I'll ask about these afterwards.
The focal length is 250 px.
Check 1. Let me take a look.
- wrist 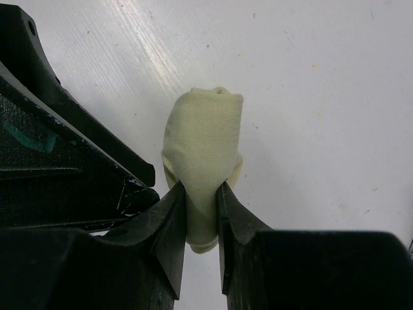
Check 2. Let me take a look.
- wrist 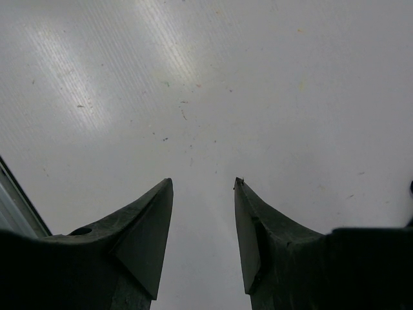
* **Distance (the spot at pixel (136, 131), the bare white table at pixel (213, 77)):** 11.7 cm
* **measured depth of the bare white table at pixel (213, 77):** 32.1 cm
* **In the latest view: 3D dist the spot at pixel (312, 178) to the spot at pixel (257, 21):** 22.1 cm
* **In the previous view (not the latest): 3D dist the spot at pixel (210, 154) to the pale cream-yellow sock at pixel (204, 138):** 0.8 cm
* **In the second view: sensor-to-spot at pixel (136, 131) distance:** 31.5 cm
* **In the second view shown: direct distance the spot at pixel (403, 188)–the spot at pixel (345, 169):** 9.9 cm
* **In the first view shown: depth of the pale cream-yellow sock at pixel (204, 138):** 11.3 cm
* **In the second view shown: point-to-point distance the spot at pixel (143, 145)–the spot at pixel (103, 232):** 25.2 cm
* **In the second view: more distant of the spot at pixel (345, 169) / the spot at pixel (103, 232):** the spot at pixel (345, 169)
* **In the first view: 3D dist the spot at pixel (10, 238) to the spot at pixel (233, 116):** 9.2 cm
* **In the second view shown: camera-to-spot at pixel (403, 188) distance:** 37.0 cm
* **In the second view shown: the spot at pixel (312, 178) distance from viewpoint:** 35.0 cm
